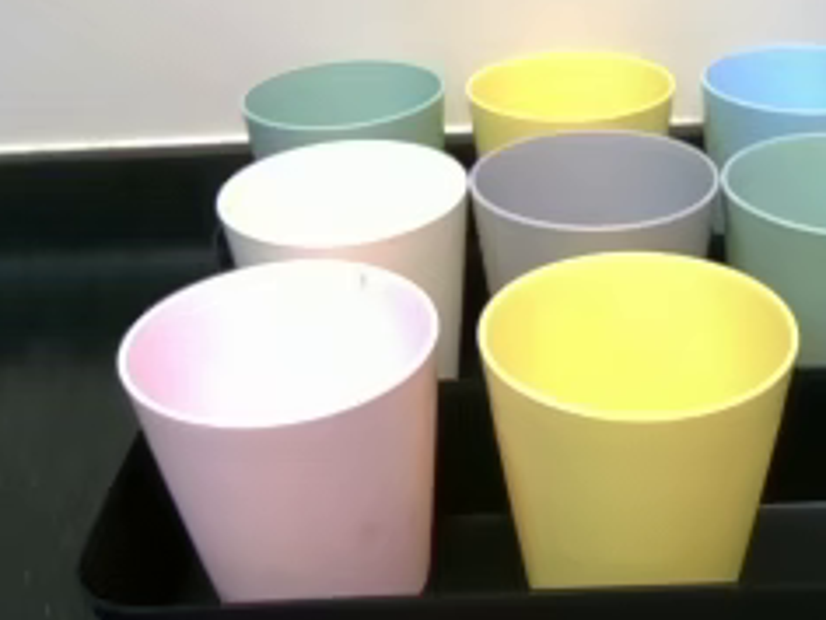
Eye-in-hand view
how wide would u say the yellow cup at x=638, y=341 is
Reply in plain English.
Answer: 0.06 m, roughly.
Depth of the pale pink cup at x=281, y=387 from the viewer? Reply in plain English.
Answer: 0.31 m, roughly.
